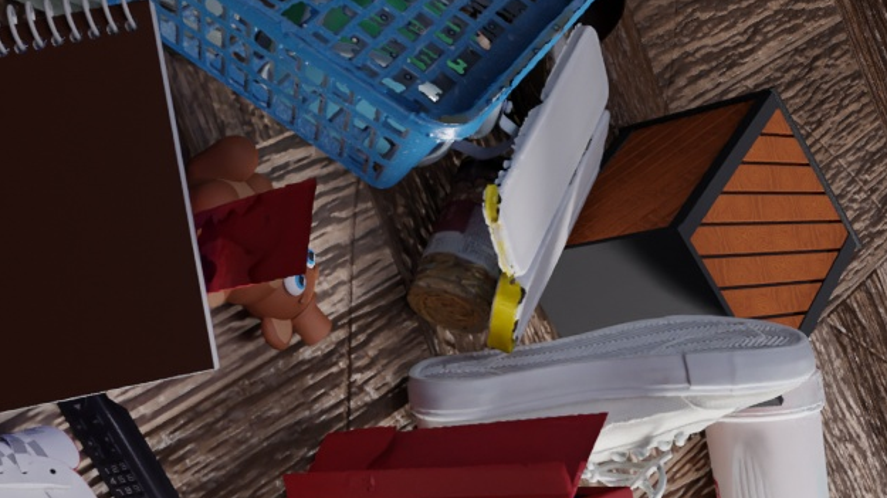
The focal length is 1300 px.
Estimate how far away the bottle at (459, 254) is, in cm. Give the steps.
Endpoints: (500, 160), (457, 348)
True size ~ 12.4 cm
Size in pixels = sqrt((500 - 457)**2 + (348 - 160)**2) = 193 px
Depth = focal length * true size / size in pixels = 1300 * 12.4 / 193 = 83.5 cm
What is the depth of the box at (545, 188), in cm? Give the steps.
Endpoints: (606, 67), (487, 336)
True size ~ 18.6 cm
Size in pixels = sqrt((606 - 487)**2 + (336 - 67)**2) = 294 px
Depth = focal length * true size / size in pixels = 1300 * 18.6 / 294 = 82.2 cm
